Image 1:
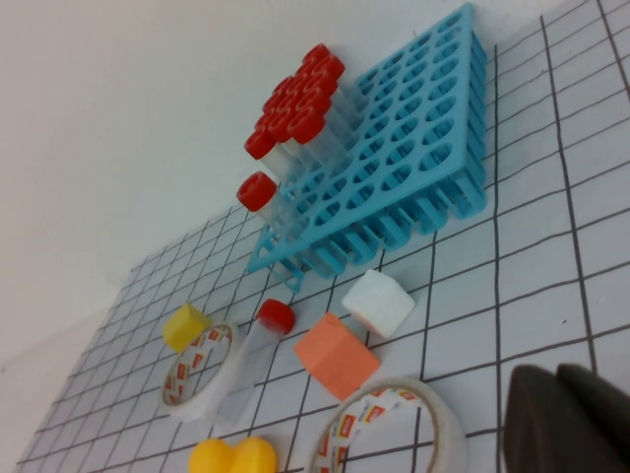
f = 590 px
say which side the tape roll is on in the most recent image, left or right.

Left.

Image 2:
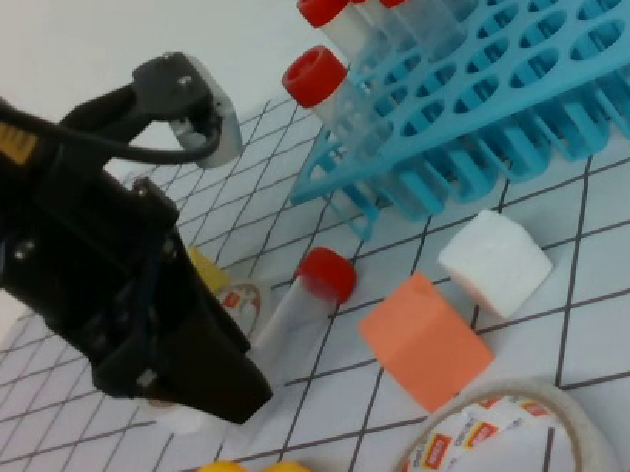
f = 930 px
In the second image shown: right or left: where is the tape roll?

Right.

